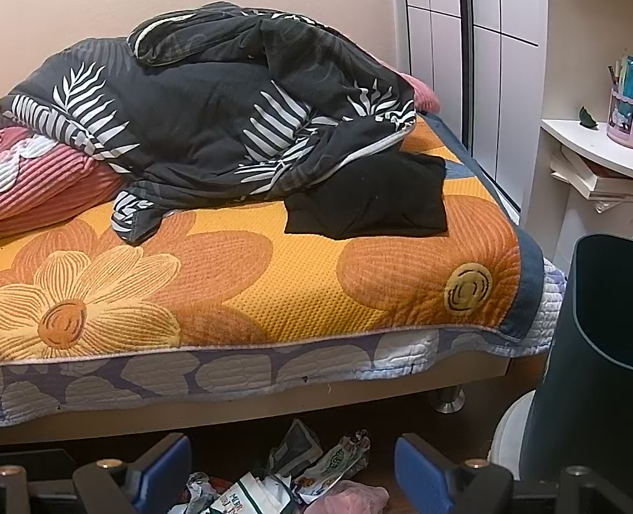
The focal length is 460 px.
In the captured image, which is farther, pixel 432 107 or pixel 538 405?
pixel 432 107

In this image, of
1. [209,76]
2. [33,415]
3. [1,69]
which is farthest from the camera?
[1,69]

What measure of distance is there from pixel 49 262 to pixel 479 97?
4.125 ft

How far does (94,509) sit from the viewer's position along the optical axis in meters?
0.064

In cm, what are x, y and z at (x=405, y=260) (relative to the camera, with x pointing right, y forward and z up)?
(11.4, 59.1, -0.3)

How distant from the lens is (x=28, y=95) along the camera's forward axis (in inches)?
30.37

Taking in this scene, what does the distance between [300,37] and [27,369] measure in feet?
2.226

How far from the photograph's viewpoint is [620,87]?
0.755 meters

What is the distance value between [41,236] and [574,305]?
2.731 feet

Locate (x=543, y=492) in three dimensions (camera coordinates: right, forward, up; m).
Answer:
(0.048, 0.078, -0.046)

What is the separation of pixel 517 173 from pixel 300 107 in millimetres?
711

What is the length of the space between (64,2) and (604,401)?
2147 mm

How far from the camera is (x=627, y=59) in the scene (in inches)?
28.10

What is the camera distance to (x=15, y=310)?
1.913ft

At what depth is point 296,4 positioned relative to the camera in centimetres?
171.8

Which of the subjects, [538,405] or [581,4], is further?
[581,4]

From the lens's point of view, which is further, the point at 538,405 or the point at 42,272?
the point at 42,272

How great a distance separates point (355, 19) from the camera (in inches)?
70.37

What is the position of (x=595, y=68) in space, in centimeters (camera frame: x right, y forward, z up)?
(60.9, 83.0, 44.3)

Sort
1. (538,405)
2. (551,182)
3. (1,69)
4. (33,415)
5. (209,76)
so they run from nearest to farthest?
(538,405) → (33,415) → (209,76) → (551,182) → (1,69)

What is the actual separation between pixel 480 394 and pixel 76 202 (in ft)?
2.855

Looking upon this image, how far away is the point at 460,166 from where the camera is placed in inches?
30.21

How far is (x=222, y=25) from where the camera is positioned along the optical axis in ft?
2.456
